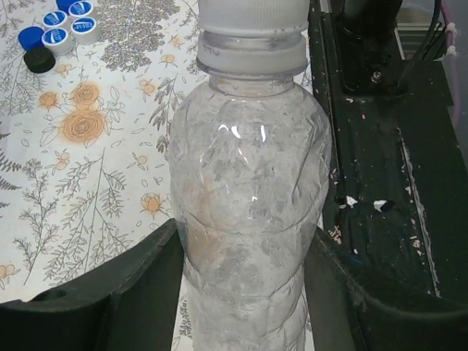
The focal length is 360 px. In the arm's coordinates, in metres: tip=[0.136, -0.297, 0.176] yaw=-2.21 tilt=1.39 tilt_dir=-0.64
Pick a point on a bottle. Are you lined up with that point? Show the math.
Bottle: pixel (251, 134)
Where the gripper would land if lowered vertically: (243, 230)
Offset right in the image ≈ 0.002 m
Offset up in the image ≈ 0.007 m
Image right, in the arm's axes = (cos(yaw), sin(yaw)) = (cos(-2.21), sin(-2.21)) = (-0.597, -0.803)
Image up, in the arm's axes = (-sin(yaw), cos(yaw)) = (0.803, -0.597)
Move = offset right × image right + offset up × image up = 0.002 × (-0.597, -0.803) + 0.007 × (0.803, -0.597) = (0.004, -0.006) m
Target = tip + move = (0.136, -0.297) + (0.004, -0.006) = (0.140, -0.303) m
Length of the move = √(0.004² + (-0.006)²) = 0.007 m
Lined up (within 0.02 m)? 0.007 < 0.02, so yes
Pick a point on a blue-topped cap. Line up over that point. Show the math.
Blue-topped cap: pixel (30, 35)
Where the gripper would land if lowered vertically: (243, 230)
Offset right in the image ≈ -0.248 m
Offset up in the image ≈ 0.290 m
Image right, in the arm's axes = (cos(yaw), sin(yaw)) = (cos(-2.21), sin(-2.21)) = (-0.597, -0.803)
Image up, in the arm's axes = (-sin(yaw), cos(yaw)) = (0.803, -0.597)
Move = offset right × image right + offset up × image up = -0.248 × (-0.597, -0.803) + 0.290 × (0.803, -0.597) = (0.381, 0.026) m
Target = tip + move = (0.136, -0.297) + (0.381, 0.026) = (0.517, -0.271) m
Length of the move = √(0.381² + 0.026²) = 0.382 m
Lined up before the move (within 0.02 m)? 0.382 ≥ 0.02, so no
